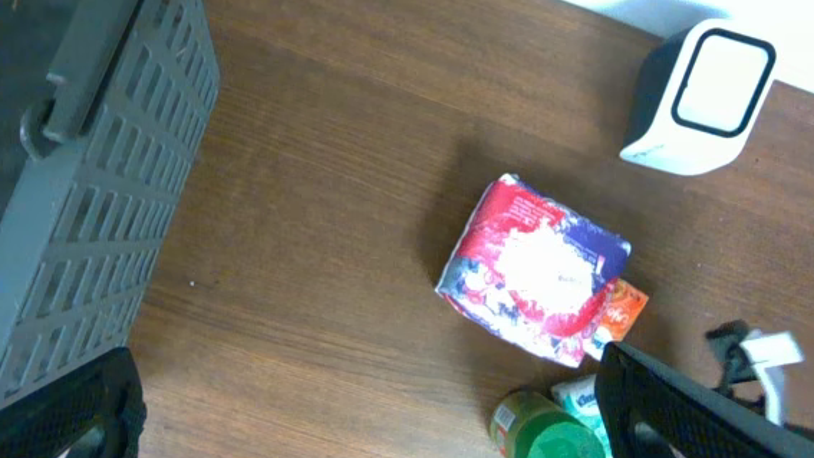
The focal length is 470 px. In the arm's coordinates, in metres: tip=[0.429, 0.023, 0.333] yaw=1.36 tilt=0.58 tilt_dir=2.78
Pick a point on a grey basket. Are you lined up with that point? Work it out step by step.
Grey basket: pixel (114, 121)
Going straight down, the gripper lands at: (333, 285)
Error right in the image ≈ -0.106 m
Error up in the image ≈ 0.084 m
Image right, in the arm's axes = (cos(yaw), sin(yaw)) = (cos(1.36), sin(1.36)) = (0.209, 0.978)
Image up, in the arm's axes = (-sin(yaw), cos(yaw)) = (-0.978, 0.209)
Move = error right × image right + error up × image up = -0.106 × (0.209, 0.978) + 0.084 × (-0.978, 0.209) = (-0.104, -0.086) m
New position = tip + move = (0.429, 0.023) + (-0.104, -0.086) = (0.325, -0.063) m
Length of the move = √((-0.104)² + (-0.086)²) = 0.135 m
Lined up (within 0.02 m)? 0.135 ≥ 0.02, so no
